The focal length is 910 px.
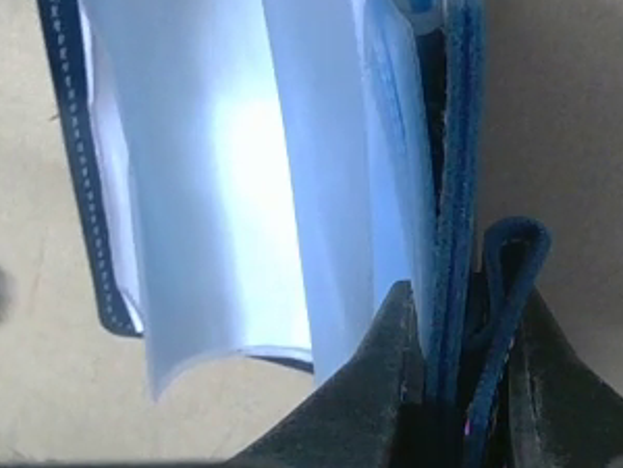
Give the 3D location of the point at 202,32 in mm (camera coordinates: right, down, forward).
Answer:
(-22, -42, 194)

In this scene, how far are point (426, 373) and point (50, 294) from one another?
187mm

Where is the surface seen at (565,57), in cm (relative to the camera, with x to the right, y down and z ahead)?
(4.2, -2.9, 14.4)

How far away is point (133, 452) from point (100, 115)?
10.8 centimetres

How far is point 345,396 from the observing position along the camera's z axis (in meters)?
0.097

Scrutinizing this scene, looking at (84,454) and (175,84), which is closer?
(175,84)

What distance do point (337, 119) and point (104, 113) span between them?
0.195 ft

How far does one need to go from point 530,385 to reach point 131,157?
0.447 feet

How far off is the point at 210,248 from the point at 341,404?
0.121 metres

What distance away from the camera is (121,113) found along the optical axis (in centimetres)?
21.1

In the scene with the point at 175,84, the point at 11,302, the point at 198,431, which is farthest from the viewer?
the point at 11,302

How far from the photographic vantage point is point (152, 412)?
26.1 cm

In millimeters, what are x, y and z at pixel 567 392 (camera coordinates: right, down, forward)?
(27, 17, 93)

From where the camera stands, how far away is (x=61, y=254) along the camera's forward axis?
10.20 inches

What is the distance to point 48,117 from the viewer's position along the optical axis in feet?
0.783

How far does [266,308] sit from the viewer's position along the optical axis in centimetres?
21.0

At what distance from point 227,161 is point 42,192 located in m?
0.072

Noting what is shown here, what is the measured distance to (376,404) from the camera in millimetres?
93

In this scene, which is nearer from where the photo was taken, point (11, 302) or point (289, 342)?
point (289, 342)

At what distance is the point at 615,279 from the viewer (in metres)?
0.153

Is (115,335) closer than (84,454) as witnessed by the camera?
Yes

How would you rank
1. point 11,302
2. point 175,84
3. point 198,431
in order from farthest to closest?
point 11,302 > point 198,431 > point 175,84

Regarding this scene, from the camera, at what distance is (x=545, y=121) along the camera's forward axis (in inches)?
5.93
